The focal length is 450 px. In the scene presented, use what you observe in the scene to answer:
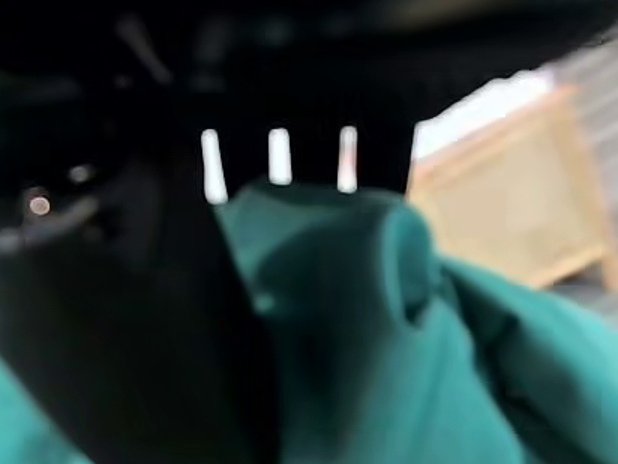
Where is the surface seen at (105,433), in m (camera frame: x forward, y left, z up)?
(0.064, 0.029, -0.028)

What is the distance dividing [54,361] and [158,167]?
0.091 feet

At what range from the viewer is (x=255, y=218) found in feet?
0.284

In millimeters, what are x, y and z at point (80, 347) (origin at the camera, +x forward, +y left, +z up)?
(56, 28, -14)

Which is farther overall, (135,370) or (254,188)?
(254,188)

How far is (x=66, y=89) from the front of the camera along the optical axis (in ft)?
0.167

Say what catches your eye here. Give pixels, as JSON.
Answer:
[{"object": "cloth", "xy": [434, 395]}]

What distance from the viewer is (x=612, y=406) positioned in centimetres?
8.2

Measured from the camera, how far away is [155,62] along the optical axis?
0.052 m

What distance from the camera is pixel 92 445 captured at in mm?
65

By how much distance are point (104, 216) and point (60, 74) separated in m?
0.017

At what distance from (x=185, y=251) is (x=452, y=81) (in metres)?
0.040

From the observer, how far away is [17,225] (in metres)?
0.049

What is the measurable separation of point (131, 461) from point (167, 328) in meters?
0.025

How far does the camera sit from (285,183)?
9.2 centimetres

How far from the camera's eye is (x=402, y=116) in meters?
0.063
